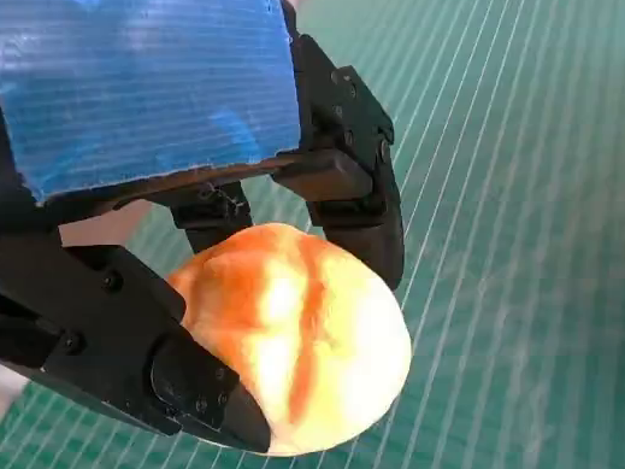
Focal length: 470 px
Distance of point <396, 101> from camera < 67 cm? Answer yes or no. Yes.
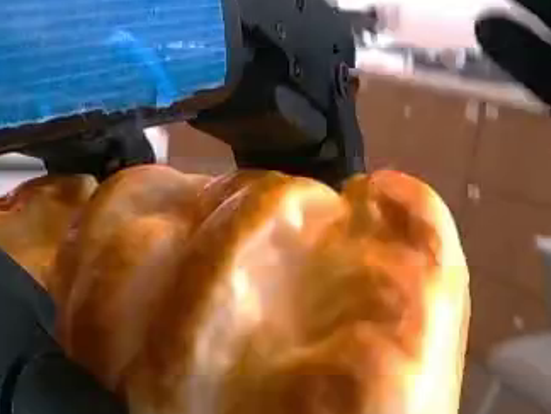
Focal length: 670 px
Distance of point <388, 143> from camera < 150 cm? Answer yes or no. No.
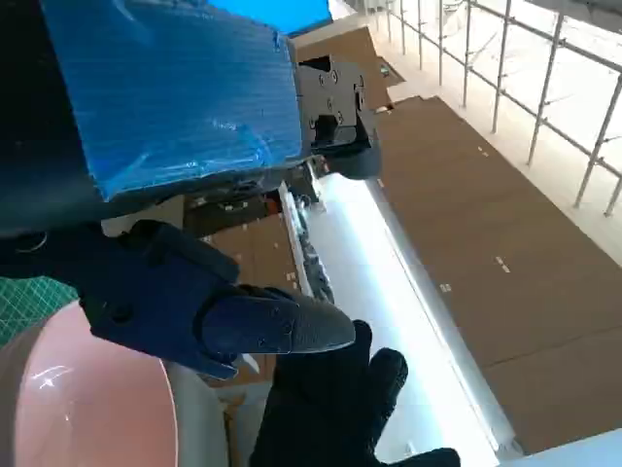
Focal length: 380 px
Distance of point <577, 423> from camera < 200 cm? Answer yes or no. Yes.
